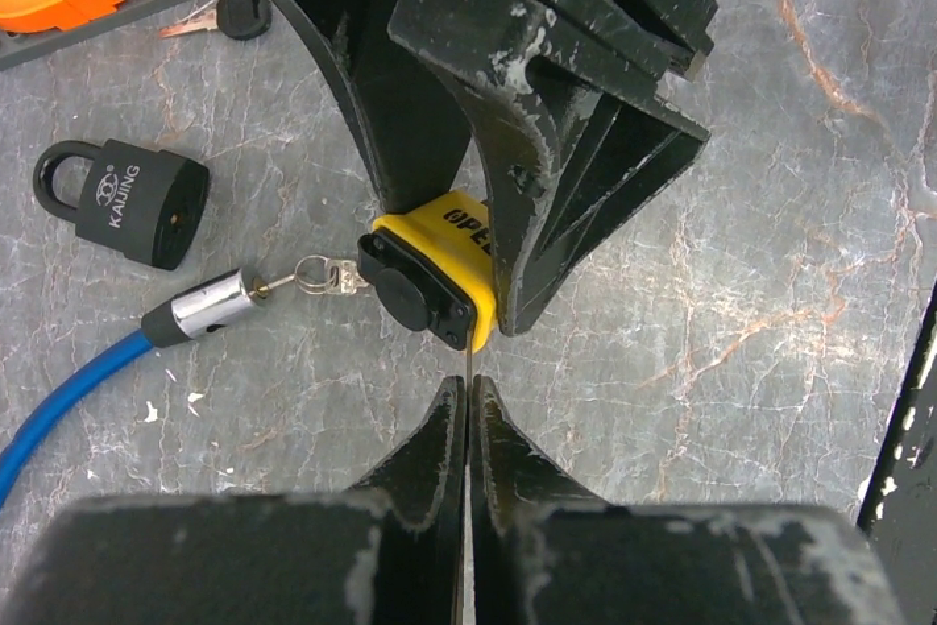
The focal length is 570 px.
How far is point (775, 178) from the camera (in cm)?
27.9
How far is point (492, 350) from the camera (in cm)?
28.6
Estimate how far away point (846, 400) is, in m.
0.273
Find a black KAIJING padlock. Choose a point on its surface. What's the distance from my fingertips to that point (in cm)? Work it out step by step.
Where the fingertips would meet: pixel (469, 389), depth ≈ 14.9 cm
Black KAIJING padlock: pixel (127, 198), depth ≈ 27.4 cm
Forward = object depth - fingertip depth = 27.4 - 14.9 = 12.5 cm
Right of the fingertips ≈ -16.7 cm
Down from the fingertips ≈ -7.7 cm
Total distance = sqrt(forward^2 + right^2 + down^2) = sqrt(12.5^2 + (-16.7)^2 + (-7.7)^2) = 22.2 cm
